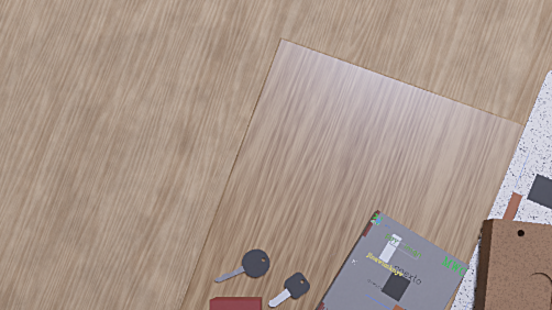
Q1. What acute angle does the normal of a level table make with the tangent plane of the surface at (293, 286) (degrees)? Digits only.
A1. 89

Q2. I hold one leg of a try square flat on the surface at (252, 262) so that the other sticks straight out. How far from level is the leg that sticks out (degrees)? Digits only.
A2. 90

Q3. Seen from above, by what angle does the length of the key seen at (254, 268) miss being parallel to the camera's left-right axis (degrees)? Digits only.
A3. 32

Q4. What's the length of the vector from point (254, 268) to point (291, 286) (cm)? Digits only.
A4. 4

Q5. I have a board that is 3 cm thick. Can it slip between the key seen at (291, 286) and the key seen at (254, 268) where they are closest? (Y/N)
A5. N

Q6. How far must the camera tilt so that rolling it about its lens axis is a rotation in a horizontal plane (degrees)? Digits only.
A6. 8

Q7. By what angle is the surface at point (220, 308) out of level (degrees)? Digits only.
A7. 0

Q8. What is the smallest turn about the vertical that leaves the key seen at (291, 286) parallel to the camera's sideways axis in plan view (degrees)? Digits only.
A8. 36

